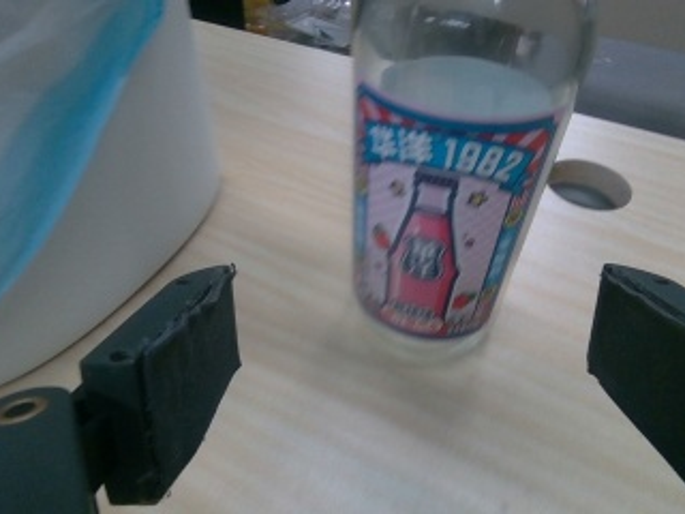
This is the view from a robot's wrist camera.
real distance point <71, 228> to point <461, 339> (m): 0.15
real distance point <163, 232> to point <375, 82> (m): 0.13
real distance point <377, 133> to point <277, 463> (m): 0.12
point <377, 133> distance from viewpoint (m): 0.13
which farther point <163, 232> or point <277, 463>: point <163, 232>
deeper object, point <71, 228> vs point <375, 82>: point <71, 228>
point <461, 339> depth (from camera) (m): 0.17
